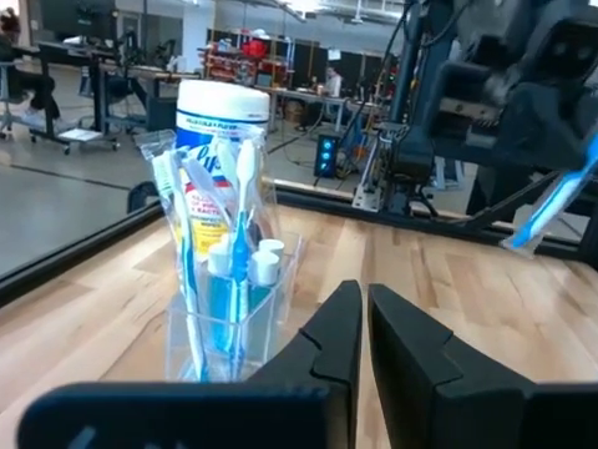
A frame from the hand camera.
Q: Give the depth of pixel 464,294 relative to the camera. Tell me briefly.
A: I'd estimate 50.5 centimeters.
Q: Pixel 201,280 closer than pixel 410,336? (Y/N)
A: N.
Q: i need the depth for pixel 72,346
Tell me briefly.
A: 32.5 centimeters.
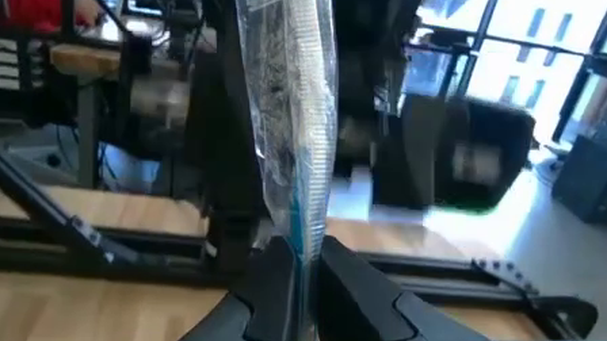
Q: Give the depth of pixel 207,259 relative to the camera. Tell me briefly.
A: I'd estimate 46.7 centimeters.
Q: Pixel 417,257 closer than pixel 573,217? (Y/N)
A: Y.
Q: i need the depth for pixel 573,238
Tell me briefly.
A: 268.7 centimeters.
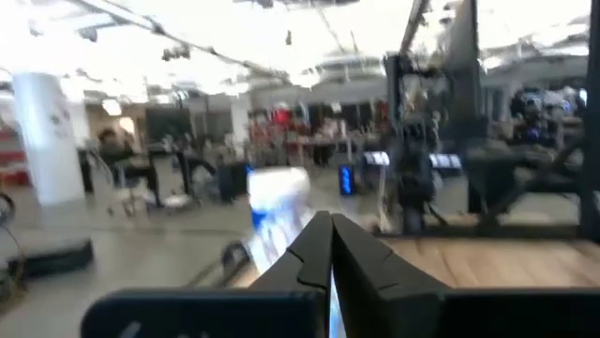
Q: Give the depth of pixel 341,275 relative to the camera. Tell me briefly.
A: I'd estimate 8.5 centimeters.
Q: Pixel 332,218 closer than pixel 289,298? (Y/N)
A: N.
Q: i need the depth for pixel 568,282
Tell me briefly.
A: 53.2 centimeters.
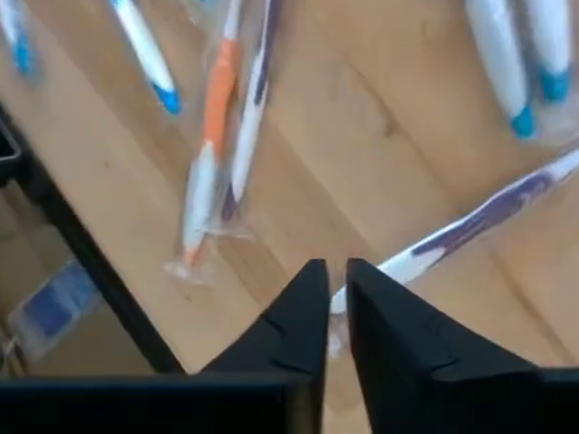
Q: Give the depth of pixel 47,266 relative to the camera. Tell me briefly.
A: I'd estimate 31.6 centimeters.
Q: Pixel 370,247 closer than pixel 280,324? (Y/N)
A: N.
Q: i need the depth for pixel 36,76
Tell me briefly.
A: 27.2 centimeters.
